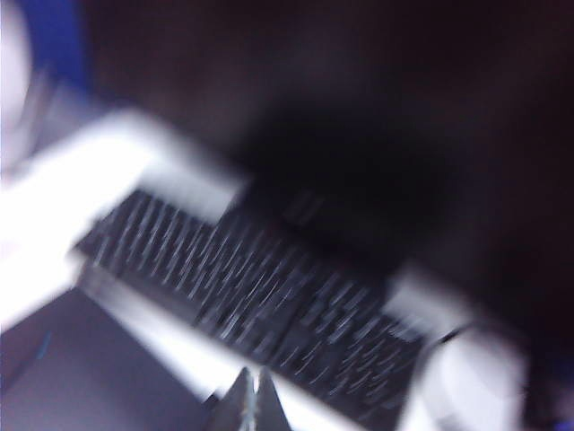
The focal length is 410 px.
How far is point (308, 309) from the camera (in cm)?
50.6
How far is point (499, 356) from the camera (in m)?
0.540
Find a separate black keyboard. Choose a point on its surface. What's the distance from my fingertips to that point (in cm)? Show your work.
Where the fingertips would meet: at (254, 373), depth ~ 9.6 cm
Separate black keyboard: at (303, 314), depth ~ 50.0 cm
Ahead = object depth - fingertip depth = 50.0 - 9.6 = 40.4 cm
Right of the fingertips ~ 2.3 cm
Down from the fingertips ~ 8.6 cm
Straight-line distance = sqrt(ahead**2 + right**2 + down**2) = sqrt(40.4**2 + 2.3**2 + 8.6**2) = 41.4 cm
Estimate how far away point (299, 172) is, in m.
0.401
